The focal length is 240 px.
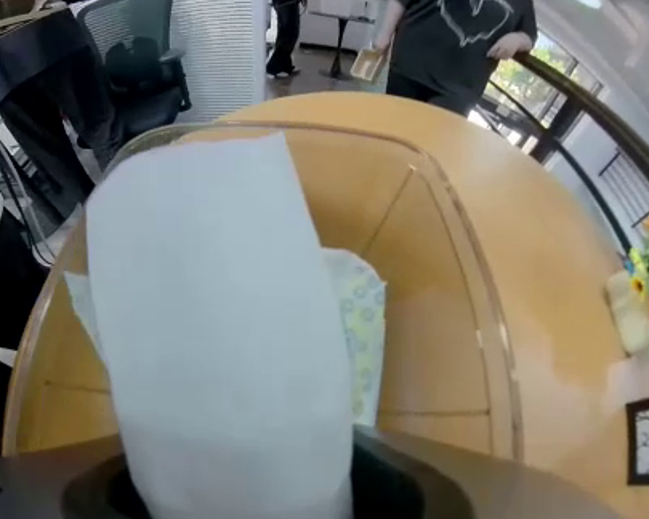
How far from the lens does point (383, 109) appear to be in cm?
35.8

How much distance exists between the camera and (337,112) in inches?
12.54

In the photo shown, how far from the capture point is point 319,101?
1.086 ft

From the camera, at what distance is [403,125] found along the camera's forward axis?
339 mm

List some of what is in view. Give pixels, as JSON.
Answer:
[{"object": "container", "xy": [476, 300]}, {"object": "packet", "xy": [220, 378]}]

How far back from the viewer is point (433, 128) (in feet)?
1.19

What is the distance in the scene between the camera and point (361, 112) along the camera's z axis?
0.33 m

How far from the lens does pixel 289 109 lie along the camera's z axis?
0.986 feet
